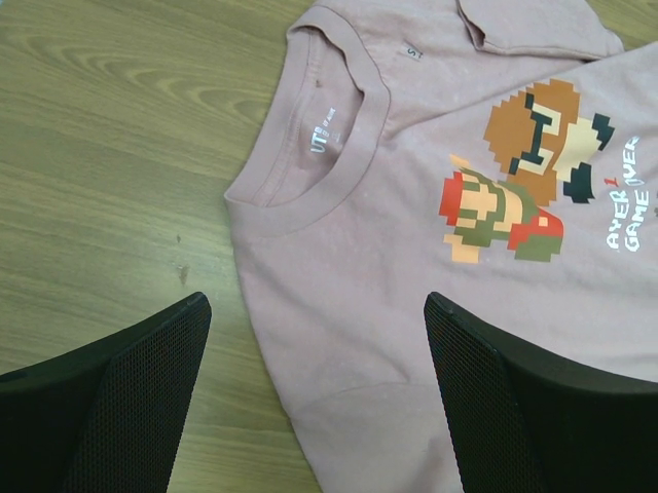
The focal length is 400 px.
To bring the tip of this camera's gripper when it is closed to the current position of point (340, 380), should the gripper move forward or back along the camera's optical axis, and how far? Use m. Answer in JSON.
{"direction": "forward", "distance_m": 0.130}

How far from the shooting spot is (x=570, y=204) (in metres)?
0.33

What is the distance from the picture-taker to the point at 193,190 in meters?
0.28

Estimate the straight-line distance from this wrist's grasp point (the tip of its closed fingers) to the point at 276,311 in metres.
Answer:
0.13

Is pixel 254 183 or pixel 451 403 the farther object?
pixel 254 183

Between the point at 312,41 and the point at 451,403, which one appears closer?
the point at 451,403

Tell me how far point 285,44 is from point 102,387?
29.6cm

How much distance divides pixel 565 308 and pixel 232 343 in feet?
0.85

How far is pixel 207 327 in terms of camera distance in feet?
0.48

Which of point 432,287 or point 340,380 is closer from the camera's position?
point 340,380

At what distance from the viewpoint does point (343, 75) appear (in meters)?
0.31

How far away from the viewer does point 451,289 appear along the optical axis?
30.4 centimetres

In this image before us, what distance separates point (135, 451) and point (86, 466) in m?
0.02

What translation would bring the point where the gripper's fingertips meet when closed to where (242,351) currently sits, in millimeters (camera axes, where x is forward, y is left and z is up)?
(122, 54, -49)

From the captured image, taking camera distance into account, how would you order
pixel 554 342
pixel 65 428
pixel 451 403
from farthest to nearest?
1. pixel 554 342
2. pixel 451 403
3. pixel 65 428

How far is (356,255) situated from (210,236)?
0.339 feet

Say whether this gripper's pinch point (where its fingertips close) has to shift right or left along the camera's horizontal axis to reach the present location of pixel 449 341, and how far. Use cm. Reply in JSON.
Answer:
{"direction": "right", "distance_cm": 4.2}

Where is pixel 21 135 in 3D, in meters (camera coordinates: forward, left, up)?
(0.263, 0.205, 0.077)

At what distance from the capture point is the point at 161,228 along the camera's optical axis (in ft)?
0.89

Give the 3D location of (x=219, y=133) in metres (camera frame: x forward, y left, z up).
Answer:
(0.289, 0.081, 0.085)

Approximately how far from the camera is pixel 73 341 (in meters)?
0.25

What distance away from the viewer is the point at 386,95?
0.31 meters

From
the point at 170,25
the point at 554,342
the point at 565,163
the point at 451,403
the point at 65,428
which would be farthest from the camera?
the point at 565,163

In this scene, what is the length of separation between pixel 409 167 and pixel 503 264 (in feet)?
0.35

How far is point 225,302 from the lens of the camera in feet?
0.90

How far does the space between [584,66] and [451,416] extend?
350mm

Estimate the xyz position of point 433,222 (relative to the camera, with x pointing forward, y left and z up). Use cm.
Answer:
(30.1, -7.6, 2.2)
